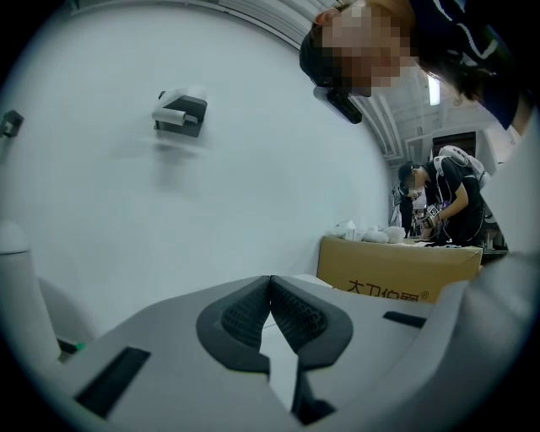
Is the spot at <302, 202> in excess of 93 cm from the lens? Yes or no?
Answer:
no
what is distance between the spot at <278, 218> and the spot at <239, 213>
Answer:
19.7 cm
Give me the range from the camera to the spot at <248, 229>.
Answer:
52.9 cm
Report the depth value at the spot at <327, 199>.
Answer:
81.5 cm
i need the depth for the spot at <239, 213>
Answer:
50.8 cm
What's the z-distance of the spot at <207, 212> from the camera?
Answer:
44.4 cm
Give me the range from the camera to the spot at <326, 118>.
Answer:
86.0 cm
